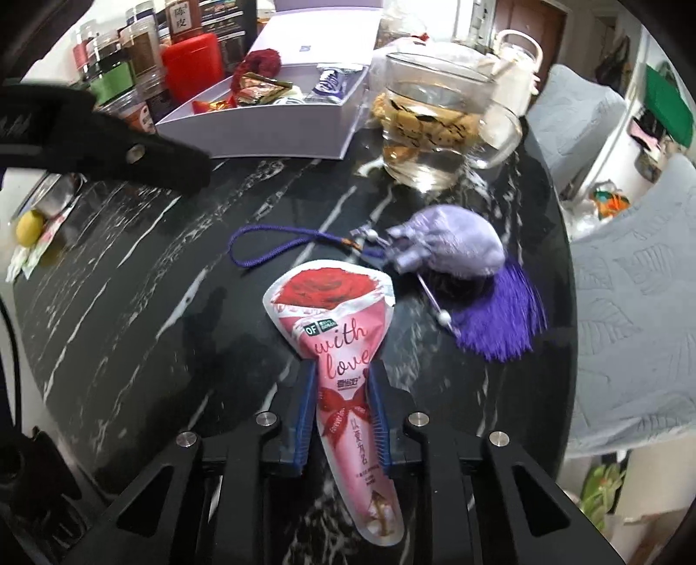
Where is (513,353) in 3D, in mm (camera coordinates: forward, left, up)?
(137, -104, -35)

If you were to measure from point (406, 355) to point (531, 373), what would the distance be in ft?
0.282

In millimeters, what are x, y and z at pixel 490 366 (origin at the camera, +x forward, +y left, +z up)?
(135, -86, -40)

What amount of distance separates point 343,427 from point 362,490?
0.031 m

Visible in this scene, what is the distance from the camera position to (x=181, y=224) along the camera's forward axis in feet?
0.630

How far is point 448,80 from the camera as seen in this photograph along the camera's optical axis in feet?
0.387

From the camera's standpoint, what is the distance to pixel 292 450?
0.067 meters

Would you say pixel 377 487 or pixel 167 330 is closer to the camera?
pixel 377 487

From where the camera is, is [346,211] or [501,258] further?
[346,211]

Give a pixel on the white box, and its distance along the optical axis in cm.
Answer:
[269,131], 21.3 cm

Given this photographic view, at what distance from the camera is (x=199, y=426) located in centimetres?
11.7

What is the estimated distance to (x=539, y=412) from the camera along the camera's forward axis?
12.0cm

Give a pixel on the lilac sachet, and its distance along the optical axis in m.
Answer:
[447,250], 0.138 m

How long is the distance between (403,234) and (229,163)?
0.668 feet

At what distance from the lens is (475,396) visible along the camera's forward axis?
0.127 metres

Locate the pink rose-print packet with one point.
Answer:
[343,348]

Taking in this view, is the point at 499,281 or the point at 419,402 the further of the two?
the point at 499,281

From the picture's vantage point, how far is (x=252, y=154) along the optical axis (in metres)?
0.237

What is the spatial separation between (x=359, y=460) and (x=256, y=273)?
0.125m

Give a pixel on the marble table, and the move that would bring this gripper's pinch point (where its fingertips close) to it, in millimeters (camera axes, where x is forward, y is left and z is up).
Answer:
(130, 270), offset (40, 175, 58)

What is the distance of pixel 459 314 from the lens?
148mm
